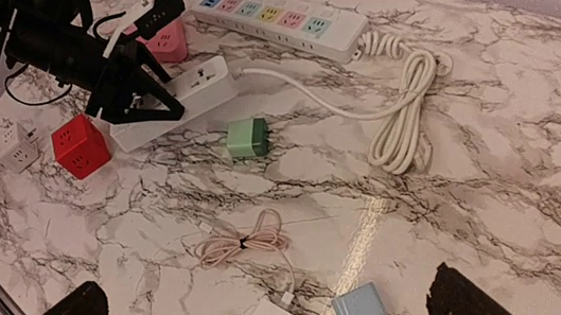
Suppose the image is mirrored top-to-bottom; is the red cube socket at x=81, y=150 then positioned lower in it than the long white power strip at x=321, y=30?
no
If you counted objects on each side of the photo's vertical midline, which side's count, right or left, would leave out the red cube socket?
right
Is pulling the red cube socket to the right in the photo a way to move it away from the long white power strip?
no
If y increases upward from the bottom of the image, is the y of the long white power strip minus the y of the red cube socket negative or positive?
positive
In the unaltered camera image, is the long white power strip to the right or left of the gripper?
right
